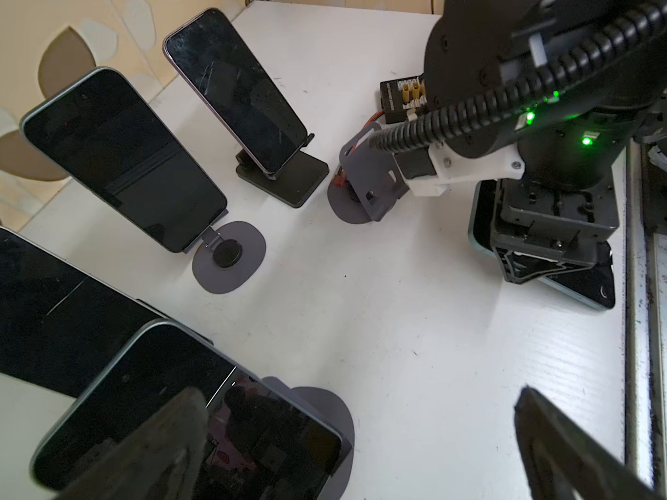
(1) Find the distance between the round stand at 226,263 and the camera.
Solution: 35.2 centimetres
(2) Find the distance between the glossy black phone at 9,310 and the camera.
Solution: 20.4 centimetres
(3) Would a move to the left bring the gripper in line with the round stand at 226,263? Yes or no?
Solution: yes
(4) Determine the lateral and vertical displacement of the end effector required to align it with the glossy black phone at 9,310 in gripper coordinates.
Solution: left by 22.6 centimetres, down by 5.0 centimetres
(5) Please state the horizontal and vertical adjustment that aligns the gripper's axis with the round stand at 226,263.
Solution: left by 14.8 centimetres, down by 10.5 centimetres
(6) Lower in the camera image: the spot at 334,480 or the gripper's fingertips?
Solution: the spot at 334,480
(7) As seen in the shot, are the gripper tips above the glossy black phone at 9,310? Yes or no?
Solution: no
